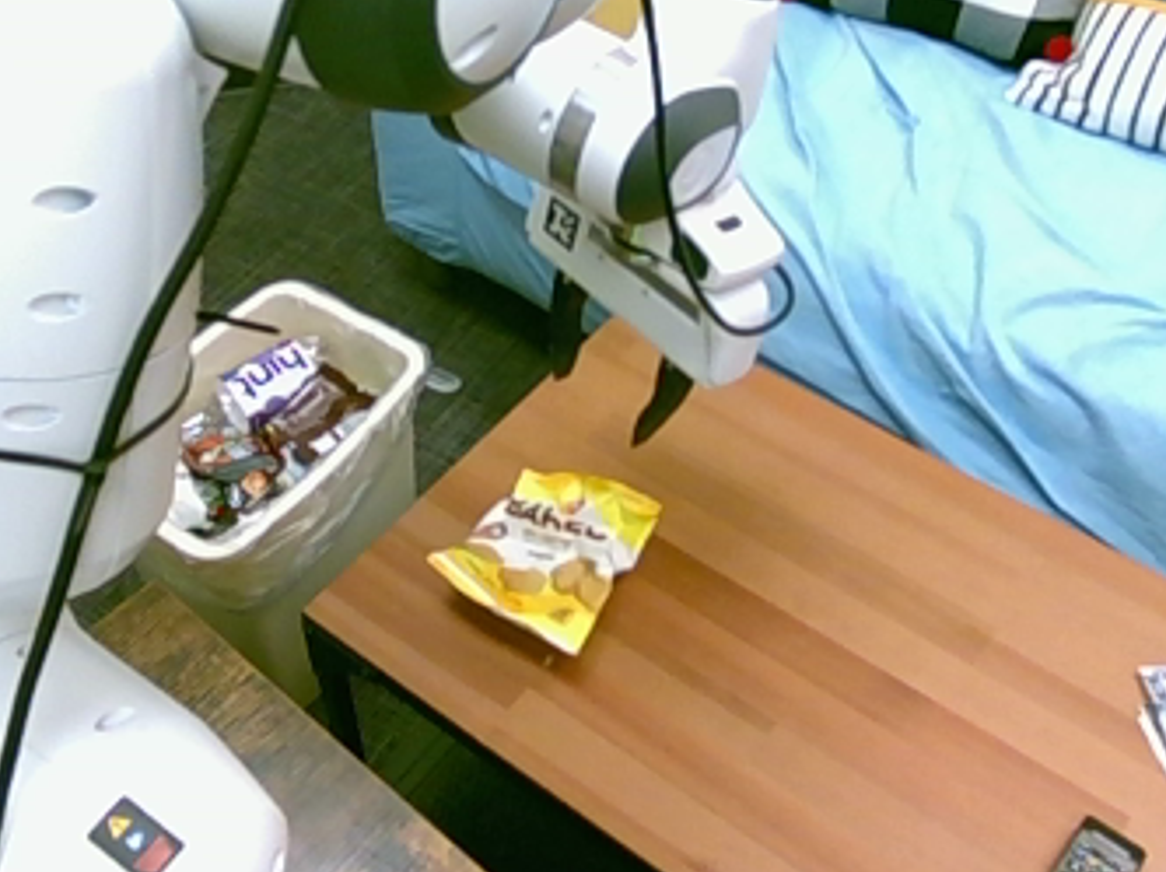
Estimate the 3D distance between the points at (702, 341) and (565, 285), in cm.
14.0
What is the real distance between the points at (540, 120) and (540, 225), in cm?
22.4
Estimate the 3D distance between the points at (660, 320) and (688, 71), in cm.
20.8
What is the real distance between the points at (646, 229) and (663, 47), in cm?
14.0
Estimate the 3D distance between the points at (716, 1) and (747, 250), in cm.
16.0
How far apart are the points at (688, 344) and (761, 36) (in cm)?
21.0
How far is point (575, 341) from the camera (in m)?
1.018
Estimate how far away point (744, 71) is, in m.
0.797
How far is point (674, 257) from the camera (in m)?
0.862
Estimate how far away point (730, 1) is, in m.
0.769
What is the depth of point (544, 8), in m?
0.548
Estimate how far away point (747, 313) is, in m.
0.869
